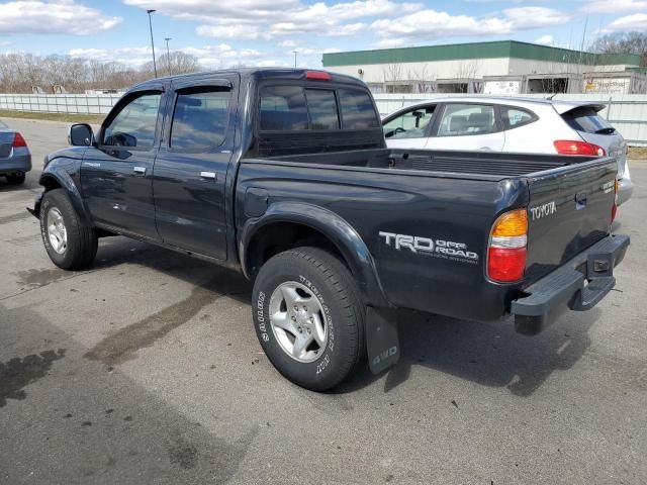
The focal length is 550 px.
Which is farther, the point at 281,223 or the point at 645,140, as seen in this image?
the point at 645,140

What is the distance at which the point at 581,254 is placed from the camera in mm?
3305

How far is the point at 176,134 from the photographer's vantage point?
4.22 m

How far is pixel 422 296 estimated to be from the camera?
110 inches

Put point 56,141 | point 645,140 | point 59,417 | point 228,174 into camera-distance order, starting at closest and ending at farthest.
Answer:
point 59,417, point 228,174, point 645,140, point 56,141

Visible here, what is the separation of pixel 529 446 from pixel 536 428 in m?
0.18

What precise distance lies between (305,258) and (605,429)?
1.87 metres

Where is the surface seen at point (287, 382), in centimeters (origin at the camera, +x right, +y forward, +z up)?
(-23, 346, -89)

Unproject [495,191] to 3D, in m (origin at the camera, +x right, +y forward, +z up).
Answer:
(0.77, 2.46, 0.23)

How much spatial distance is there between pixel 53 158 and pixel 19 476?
12.4ft

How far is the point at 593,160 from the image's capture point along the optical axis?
3520 mm

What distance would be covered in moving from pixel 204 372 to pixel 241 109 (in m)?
1.79

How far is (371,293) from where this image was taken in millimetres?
2963

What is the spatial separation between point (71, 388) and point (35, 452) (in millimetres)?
640

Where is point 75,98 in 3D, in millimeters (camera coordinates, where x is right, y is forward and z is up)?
(-18997, 41875, 11027)

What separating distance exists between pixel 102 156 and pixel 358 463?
3619 millimetres

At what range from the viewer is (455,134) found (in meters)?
7.15

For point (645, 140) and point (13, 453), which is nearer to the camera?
point (13, 453)

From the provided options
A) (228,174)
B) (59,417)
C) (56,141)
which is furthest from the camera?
(56,141)

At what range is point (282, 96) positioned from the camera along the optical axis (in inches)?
157

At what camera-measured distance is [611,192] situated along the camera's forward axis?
143 inches

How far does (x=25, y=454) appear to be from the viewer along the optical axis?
2758 mm

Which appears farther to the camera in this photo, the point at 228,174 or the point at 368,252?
the point at 228,174
